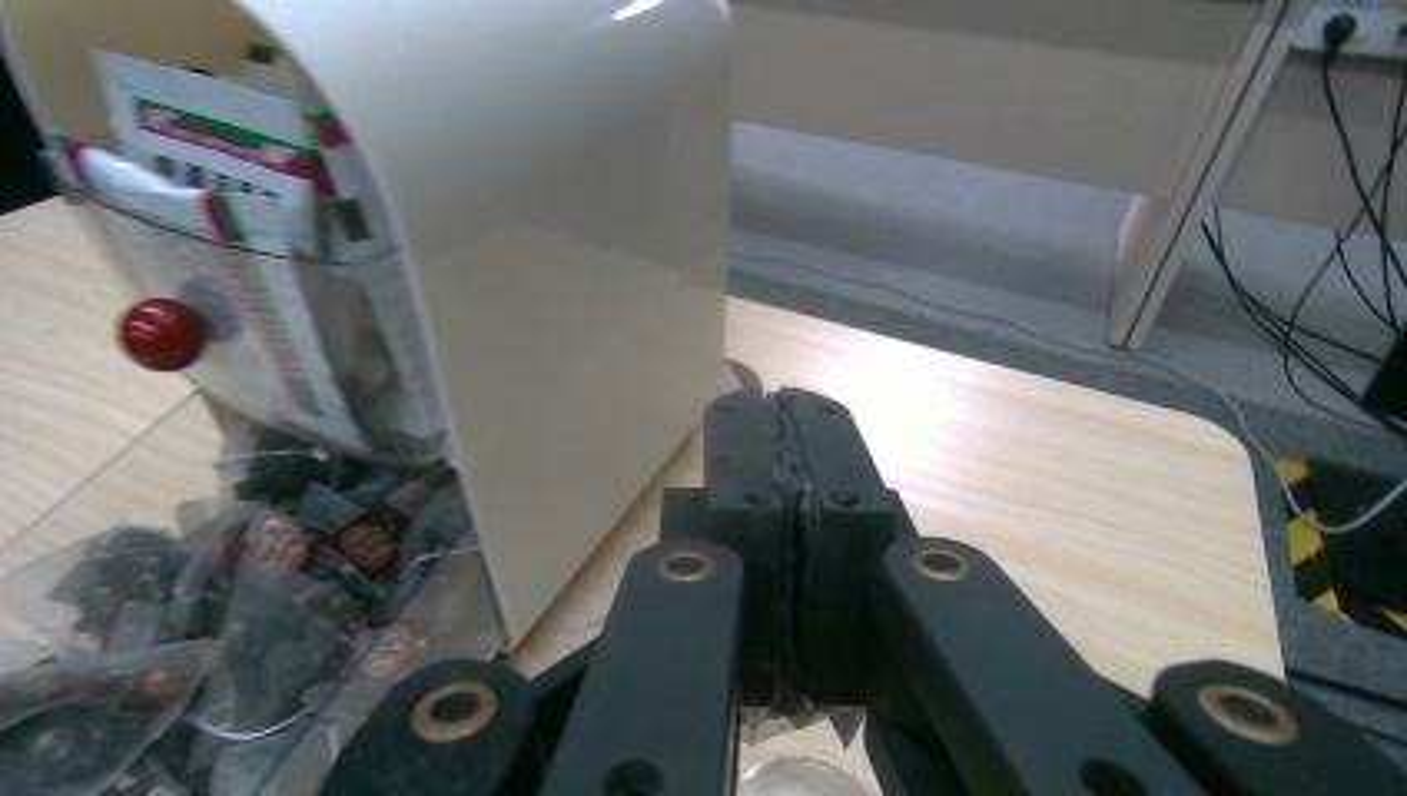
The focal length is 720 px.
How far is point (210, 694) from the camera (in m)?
0.203
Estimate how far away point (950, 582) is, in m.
0.069
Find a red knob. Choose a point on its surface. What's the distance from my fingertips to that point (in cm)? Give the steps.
Where the fingertips would meet: at (759, 439), depth: about 11.2 cm
Red knob: at (164, 330), depth: about 16.5 cm
Forward = object depth - fingertip depth = 16.5 - 11.2 = 5.3 cm
Right of the fingertips: about -13.3 cm
Down from the fingertips: about -2.2 cm
Distance = sqrt(forward^2 + right^2 + down^2) = sqrt(5.3^2 + (-13.3)^2 + (-2.2)^2) = 14.5 cm
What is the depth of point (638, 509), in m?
0.310
